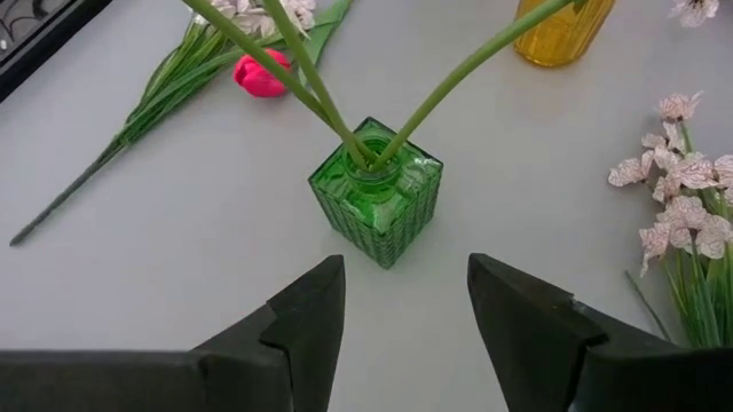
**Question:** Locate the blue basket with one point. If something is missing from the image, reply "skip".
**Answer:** skip

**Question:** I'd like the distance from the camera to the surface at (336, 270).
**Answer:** 9.3 centimeters

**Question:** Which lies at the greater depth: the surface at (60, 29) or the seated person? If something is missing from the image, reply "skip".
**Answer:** skip

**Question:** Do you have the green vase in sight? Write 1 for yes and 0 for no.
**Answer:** 1

